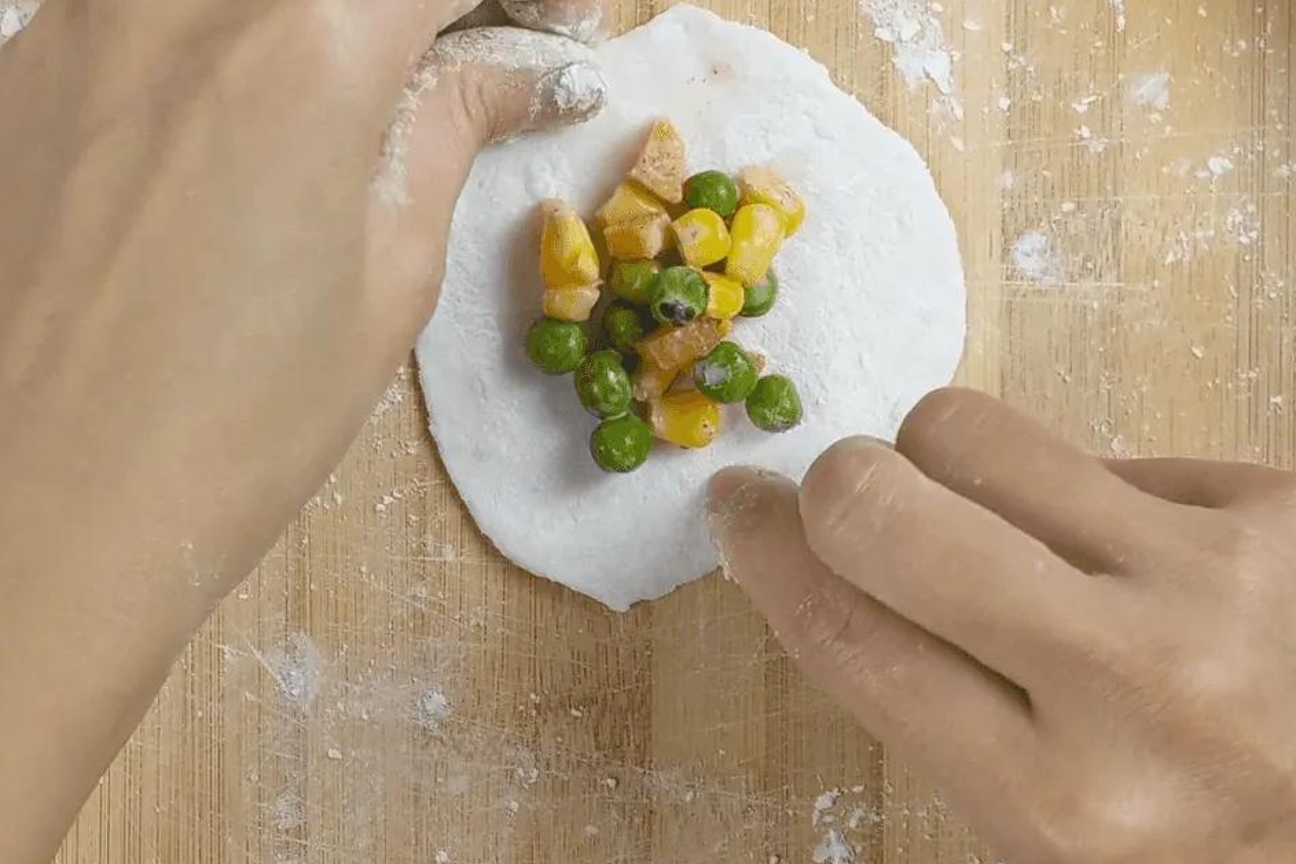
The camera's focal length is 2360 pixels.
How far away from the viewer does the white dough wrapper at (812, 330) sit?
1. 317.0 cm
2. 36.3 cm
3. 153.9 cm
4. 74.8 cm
2.
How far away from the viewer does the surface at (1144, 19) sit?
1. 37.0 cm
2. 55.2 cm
1.
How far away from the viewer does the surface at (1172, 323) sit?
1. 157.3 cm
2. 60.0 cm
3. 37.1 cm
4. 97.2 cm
3.
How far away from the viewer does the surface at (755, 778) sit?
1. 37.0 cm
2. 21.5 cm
1.
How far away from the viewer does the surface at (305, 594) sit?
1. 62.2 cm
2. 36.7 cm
2.
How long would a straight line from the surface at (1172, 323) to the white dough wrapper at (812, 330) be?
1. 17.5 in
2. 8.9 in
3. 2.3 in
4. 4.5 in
3.
